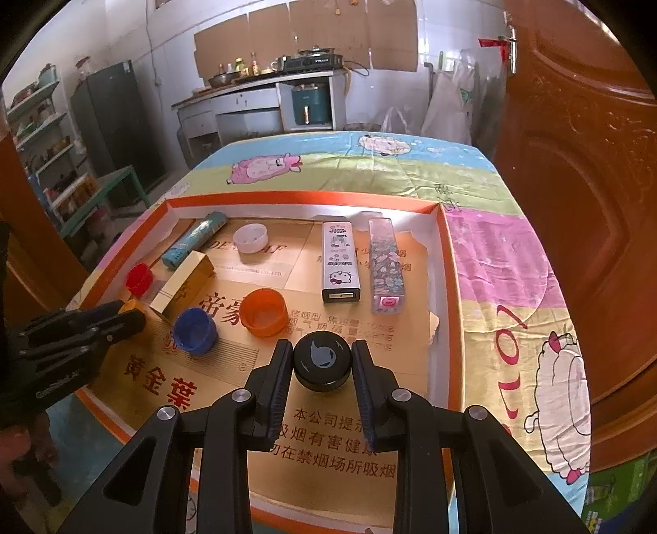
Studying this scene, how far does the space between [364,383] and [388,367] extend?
0.054m

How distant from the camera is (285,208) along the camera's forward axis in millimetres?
230

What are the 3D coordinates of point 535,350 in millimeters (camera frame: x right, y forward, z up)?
(151, 129, -49)

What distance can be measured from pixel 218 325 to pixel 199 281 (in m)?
0.044

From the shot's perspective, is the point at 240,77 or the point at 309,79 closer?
the point at 309,79

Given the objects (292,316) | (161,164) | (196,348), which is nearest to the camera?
(196,348)

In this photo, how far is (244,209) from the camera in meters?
0.242

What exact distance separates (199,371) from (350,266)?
0.410 feet

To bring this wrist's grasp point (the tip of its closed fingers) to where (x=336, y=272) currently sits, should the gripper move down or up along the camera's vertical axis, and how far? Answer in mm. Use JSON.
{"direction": "up", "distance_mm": 43}

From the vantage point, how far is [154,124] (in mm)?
1815

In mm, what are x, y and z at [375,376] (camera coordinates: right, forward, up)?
(20, 91, -36)

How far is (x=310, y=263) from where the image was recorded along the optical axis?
19.6 cm

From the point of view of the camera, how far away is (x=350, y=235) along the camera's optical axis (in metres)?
0.197

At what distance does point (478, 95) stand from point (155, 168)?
2.854 m

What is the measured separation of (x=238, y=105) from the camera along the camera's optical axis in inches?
50.03

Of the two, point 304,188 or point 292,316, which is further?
point 304,188

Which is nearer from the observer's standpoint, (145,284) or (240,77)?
(145,284)

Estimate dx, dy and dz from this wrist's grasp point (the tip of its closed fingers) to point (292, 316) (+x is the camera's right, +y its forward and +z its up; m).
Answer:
(-0.022, 0.035, 0.014)

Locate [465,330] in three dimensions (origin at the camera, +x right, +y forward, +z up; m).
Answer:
(0.094, 0.149, -0.033)

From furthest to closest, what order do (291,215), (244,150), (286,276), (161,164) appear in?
(161,164)
(244,150)
(291,215)
(286,276)

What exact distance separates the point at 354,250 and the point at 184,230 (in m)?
0.200

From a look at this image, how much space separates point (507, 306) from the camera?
15.6cm

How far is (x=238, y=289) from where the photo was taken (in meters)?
0.183

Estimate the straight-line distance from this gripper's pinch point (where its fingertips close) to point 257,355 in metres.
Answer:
0.047

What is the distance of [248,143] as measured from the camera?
1.524ft

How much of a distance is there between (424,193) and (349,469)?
0.272 meters

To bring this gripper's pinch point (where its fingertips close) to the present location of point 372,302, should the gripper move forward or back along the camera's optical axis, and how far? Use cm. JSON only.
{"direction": "forward", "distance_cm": 2.7}
